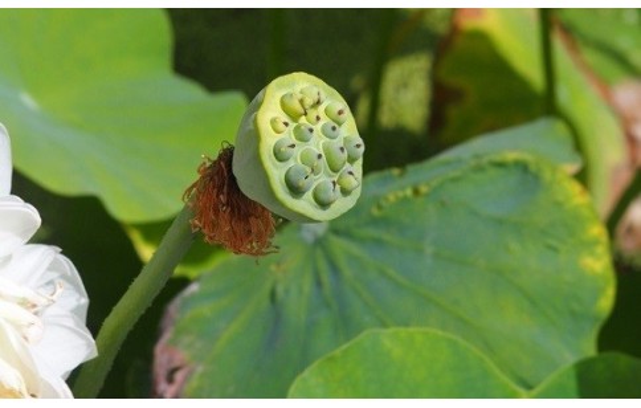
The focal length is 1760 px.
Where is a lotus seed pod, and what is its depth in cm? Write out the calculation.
Pixel: (299, 150)
Opposite edges: (282, 77), (315, 220)
Apparent span = √((315 - 282)² + (220 - 77)²) = 147 px
Physical span ≈ 7.9 cm
Distance from the camera = focal length · physical span / apparent span = 1760 · 7.9 / 147 = 94.6 cm
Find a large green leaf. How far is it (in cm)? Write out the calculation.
Pixel: (411, 276)
Opposite edges: (168, 335), (605, 236)
Apparent span = √((605 - 168)² + (335 - 236)²) = 448 px
Physical span ≈ 38.2 cm
Distance from the camera = focal length · physical span / apparent span = 1760 · 38.2 / 448 = 150.1 cm
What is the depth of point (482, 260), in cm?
151.9
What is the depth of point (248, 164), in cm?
95.2
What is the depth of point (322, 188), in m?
0.943
